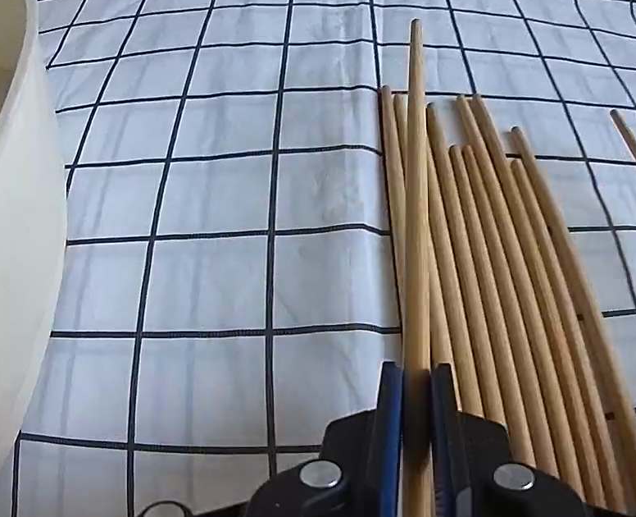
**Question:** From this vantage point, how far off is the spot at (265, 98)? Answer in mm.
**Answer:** 222 millimeters, roughly.

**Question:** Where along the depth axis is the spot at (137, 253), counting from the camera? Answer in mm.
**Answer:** About 183 millimeters from the camera.

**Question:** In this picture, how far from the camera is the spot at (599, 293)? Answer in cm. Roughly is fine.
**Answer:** Around 17 centimeters.

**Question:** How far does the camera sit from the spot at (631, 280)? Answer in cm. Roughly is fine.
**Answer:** About 17 centimeters.

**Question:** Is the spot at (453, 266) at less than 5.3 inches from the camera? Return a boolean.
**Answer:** false

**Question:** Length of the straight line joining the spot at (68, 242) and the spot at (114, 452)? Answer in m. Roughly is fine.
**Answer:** roughly 0.09 meters

